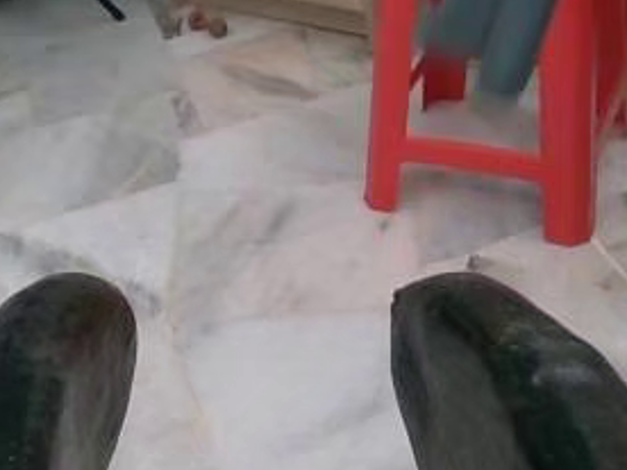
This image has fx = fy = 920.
Is the point at column 330, row 464 nearer than 2 feet to the camera or not? Reply YES or NO.
=> NO
How far into the scene is the point at column 210, row 307, counting from the camera in feet?
=> 4.3
Any idea how far the point at column 32, row 228 is from the point at column 373, row 457 in feet?
=> 2.5
From where this photo was taken, how far away is the point at column 287, row 262 in feet?
=> 4.5
how far the point at column 210, row 307 from the point at column 330, row 464
(Unit: feet)
=> 1.1
Work out how far the point at column 32, row 228 is from the camera's viewpoint. (Unit: feet)
=> 5.0
